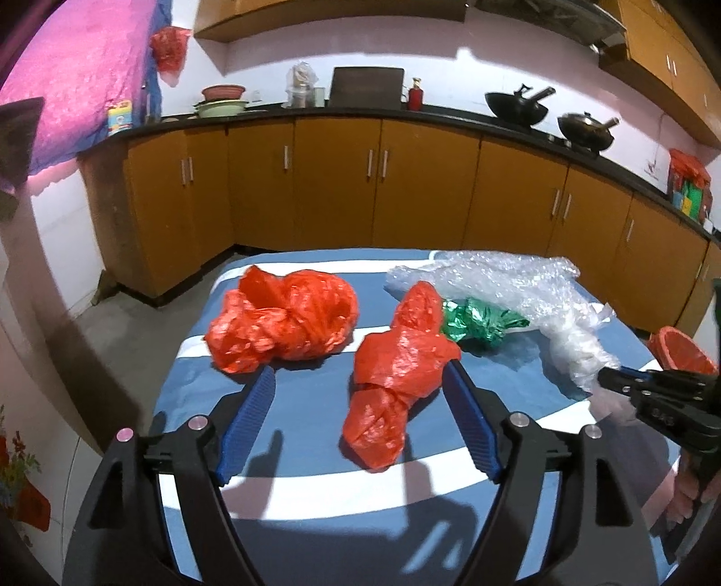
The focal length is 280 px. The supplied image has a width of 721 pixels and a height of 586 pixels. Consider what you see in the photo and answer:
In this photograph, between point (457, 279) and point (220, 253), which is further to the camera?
point (220, 253)

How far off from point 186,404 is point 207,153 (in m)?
1.252

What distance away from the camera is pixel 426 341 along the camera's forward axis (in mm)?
162

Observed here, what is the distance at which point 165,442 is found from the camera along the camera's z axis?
6.0 centimetres

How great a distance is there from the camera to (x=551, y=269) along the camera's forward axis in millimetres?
197

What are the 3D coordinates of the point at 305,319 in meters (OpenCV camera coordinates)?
(-0.037, 0.018, 0.186)

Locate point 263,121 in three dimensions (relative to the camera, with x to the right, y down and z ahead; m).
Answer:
(-0.433, -0.763, 1.020)

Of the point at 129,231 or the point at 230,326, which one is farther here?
the point at 129,231

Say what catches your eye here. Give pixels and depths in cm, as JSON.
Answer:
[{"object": "twisted red plastic bag", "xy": [397, 374], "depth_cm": 14.8}, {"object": "green foil wrapper", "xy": [478, 322], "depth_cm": 21.5}]

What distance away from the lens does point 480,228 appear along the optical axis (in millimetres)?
1017

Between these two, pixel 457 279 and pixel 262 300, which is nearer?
pixel 262 300

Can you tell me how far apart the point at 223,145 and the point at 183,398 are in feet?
4.348

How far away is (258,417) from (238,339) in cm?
9.6

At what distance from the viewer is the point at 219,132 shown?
1.035 metres

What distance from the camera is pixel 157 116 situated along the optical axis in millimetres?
1001

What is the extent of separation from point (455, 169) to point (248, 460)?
3.491ft

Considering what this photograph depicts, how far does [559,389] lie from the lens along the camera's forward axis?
0.192m

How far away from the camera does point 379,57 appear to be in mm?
1165
